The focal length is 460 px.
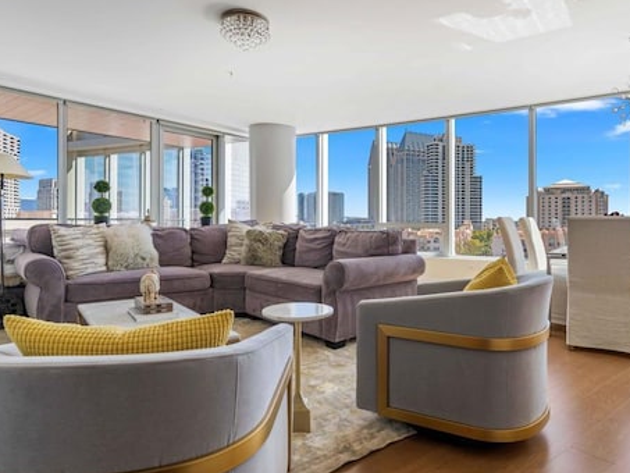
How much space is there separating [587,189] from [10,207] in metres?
6.76

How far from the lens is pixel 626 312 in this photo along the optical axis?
3.02 m

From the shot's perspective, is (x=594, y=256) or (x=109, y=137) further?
(x=109, y=137)

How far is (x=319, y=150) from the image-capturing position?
8015 mm

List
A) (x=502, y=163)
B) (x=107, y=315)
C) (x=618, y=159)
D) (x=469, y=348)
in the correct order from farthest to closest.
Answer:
(x=502, y=163)
(x=618, y=159)
(x=107, y=315)
(x=469, y=348)

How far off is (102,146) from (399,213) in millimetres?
4317

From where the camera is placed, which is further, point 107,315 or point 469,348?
point 107,315

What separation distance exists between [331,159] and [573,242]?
17.2 feet

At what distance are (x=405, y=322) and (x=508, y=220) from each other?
2.53m

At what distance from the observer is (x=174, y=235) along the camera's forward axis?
4.73 metres

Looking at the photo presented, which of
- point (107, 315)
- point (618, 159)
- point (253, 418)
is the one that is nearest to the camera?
point (253, 418)

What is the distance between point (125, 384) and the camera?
0.78m

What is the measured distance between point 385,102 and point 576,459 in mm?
4907

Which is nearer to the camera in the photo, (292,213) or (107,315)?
(107,315)

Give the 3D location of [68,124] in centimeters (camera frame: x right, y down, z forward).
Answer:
(-299, -136, 596)

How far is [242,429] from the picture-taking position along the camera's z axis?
911 millimetres

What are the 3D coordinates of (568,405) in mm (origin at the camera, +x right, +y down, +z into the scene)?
(1289, 860, 2199)

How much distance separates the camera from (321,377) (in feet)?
8.70

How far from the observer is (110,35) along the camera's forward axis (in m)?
3.98

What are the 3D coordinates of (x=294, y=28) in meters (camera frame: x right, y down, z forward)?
(-0.15, -1.64, 3.74)

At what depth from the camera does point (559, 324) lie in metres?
3.81

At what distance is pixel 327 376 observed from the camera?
2.67 m

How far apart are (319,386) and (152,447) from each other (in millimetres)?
1791
